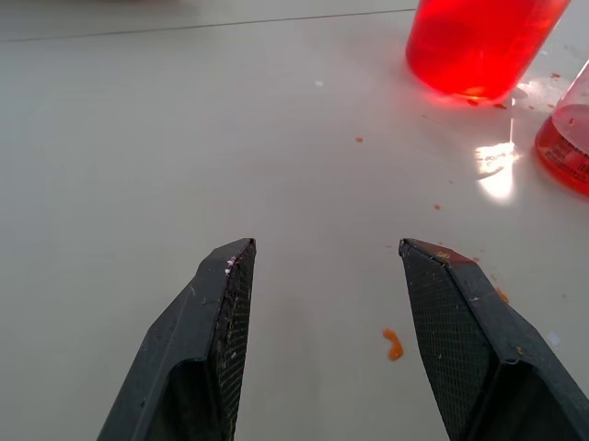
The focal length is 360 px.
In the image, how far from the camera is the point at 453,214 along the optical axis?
187 mm

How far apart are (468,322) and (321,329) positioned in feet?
0.20

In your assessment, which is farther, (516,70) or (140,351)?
(516,70)

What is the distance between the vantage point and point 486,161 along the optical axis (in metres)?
0.22

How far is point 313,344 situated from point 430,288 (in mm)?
48

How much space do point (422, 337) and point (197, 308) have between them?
0.174ft

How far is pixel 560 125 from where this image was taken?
0.673 feet

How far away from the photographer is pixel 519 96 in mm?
276

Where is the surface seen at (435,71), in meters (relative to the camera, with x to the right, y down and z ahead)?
(0.097, -0.103, 0.249)

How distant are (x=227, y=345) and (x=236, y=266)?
17 mm

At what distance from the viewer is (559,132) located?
205mm

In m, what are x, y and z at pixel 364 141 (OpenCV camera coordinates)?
(0.042, -0.047, 0.218)

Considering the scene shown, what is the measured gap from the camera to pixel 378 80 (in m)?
0.27

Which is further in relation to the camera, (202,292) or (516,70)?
(516,70)

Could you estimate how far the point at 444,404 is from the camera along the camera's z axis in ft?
0.24

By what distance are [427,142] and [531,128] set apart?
0.09 metres

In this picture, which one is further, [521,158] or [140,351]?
[521,158]

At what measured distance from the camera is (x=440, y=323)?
0.249ft

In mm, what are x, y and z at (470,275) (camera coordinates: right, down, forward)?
(36, 11, 73)

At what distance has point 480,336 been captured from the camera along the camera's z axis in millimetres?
62
